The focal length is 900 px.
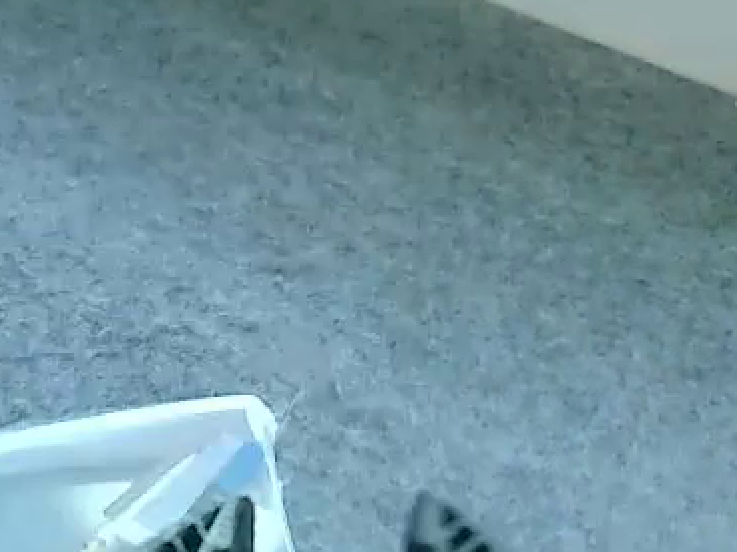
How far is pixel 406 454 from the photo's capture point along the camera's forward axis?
34.2 centimetres

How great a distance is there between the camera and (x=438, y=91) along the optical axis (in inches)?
18.60

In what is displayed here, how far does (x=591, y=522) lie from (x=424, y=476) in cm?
6.5

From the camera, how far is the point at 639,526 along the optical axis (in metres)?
0.342

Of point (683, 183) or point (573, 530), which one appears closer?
point (573, 530)

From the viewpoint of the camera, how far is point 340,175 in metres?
0.424

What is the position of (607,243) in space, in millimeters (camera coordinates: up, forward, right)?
(14, 429, 111)

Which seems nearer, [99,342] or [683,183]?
[99,342]

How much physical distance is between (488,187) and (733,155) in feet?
0.463

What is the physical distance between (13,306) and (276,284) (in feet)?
0.344

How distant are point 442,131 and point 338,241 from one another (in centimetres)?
9.4

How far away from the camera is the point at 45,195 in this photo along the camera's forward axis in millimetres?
386

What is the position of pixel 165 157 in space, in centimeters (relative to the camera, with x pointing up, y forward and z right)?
(5.4, 41.2, -9.2)

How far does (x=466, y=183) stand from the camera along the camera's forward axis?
1.431 ft

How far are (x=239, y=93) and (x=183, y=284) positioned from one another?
12.0 cm

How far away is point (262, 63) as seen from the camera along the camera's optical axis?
1.514ft

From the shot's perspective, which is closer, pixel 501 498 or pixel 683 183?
pixel 501 498

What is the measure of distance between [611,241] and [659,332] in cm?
5.2

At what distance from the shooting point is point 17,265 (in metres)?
0.361

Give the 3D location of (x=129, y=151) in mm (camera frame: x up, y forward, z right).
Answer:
(56, 409, -108)

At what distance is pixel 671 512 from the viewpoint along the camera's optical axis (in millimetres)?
347
